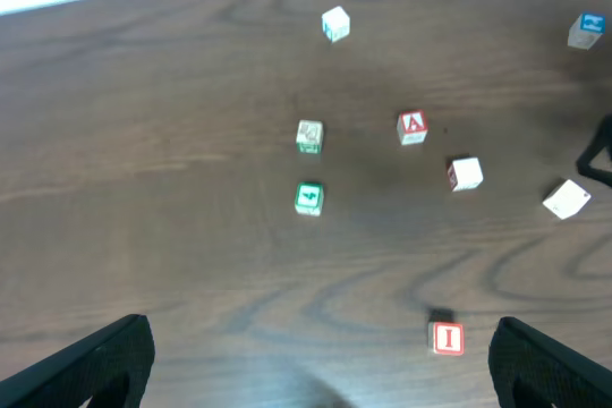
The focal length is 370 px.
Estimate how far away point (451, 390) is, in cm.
40.0
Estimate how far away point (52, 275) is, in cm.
47.5
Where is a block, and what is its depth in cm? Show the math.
Position in the image: (568, 198)
Opposite edges: (555, 213), (579, 186)
Size in pixels = √((579 - 555)² + (213 - 186)²) = 36 px
Real size ≈ 4.0 cm
Depth = focal length · real size / size in pixels = 370 · 4.0 / 36 = 41.1 cm
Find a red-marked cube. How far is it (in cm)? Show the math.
Position in the image: (444, 332)
Opposite edges: (430, 338), (464, 338)
Size in pixels = 464 - 430 = 34 px
Real size ≈ 3.5 cm
Depth = focal length · real size / size in pixels = 370 · 3.5 / 34 = 38.1 cm
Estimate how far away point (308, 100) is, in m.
0.522
